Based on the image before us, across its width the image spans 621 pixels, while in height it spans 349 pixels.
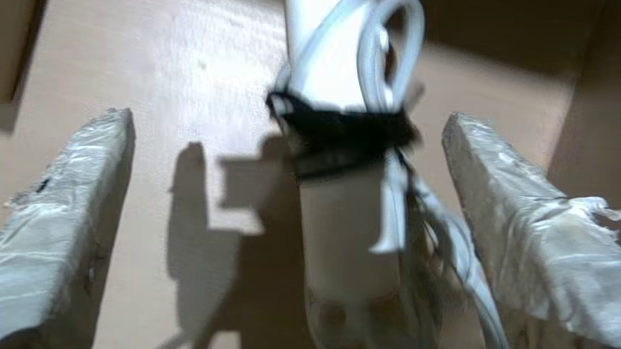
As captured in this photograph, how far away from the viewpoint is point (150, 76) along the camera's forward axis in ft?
0.671

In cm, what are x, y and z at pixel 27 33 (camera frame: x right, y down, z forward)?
(-12.8, -6.4, 20.0)

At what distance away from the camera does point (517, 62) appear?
0.726 ft

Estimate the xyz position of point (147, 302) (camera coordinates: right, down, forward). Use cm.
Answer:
(-7.5, 5.9, 21.3)

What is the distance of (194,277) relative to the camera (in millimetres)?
215

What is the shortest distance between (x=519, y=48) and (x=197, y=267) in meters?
0.174

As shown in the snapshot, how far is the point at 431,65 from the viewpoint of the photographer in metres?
0.217

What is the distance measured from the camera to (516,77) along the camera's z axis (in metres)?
0.222

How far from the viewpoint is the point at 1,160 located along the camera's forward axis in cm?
20.0

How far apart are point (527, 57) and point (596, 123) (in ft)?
0.133

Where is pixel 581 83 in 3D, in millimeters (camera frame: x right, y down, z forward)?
(116, -40, 219)

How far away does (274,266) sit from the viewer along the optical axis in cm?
22.0

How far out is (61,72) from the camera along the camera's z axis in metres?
0.200

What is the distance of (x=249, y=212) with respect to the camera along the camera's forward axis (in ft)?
0.709

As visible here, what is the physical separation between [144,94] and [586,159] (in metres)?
0.185

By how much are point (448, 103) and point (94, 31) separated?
0.160m

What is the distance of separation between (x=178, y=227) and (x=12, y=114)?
9.1 centimetres

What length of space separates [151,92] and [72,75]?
0.037 metres
